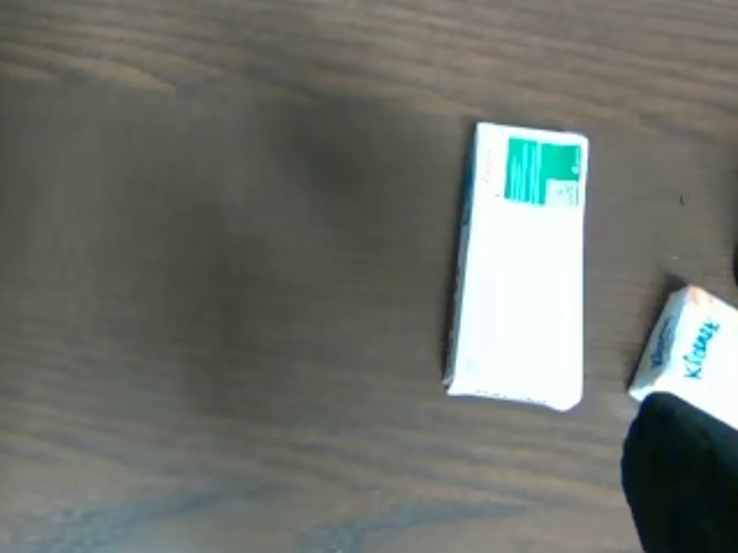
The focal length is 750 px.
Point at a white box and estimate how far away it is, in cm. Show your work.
Position in the image: (517, 297)
Edges: (512, 398), (541, 131)
Span in the image = sqrt((541 - 512)**2 + (398 - 131)**2) = 269 px
Real span ~ 12.2 cm
Depth = focal length * real span / span in the image = 750 * 12.2 / 269 = 34.0 cm
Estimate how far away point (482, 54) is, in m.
0.395
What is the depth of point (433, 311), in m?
0.338
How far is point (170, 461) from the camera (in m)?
0.309
